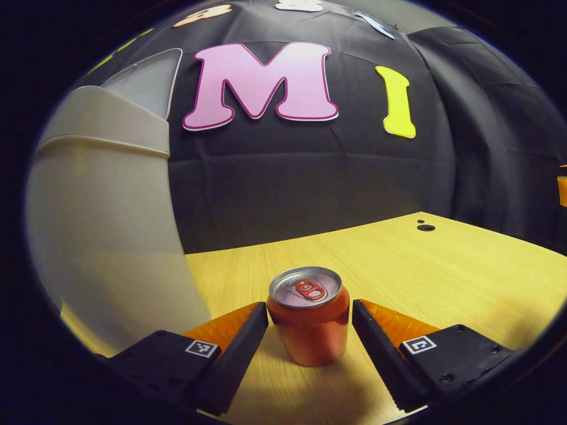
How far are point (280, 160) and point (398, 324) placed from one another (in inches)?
16.23

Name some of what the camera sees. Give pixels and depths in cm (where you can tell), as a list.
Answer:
- counter [437, 271]: 24.6 cm
- garbage bin [101, 236]
- pop can [309, 321]: 10.5 cm

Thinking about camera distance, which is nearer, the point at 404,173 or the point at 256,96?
the point at 256,96

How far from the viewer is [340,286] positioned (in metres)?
0.122

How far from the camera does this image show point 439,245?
333 millimetres

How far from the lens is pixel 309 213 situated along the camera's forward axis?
0.490 metres

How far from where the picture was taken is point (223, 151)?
39.4 centimetres

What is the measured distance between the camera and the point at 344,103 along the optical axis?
38.5 cm

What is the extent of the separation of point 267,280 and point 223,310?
11.0 centimetres

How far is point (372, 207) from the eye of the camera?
0.517m

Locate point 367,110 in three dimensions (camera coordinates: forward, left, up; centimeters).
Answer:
(40.0, -21.1, 31.4)

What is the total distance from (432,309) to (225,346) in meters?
0.269

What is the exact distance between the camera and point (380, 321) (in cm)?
8.9

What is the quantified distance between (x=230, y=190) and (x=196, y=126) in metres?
0.195

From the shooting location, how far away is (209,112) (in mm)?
348

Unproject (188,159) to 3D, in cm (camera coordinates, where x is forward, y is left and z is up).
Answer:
(38.4, 22.5, 14.0)

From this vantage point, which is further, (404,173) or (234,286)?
(404,173)

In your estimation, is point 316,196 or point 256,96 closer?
point 256,96
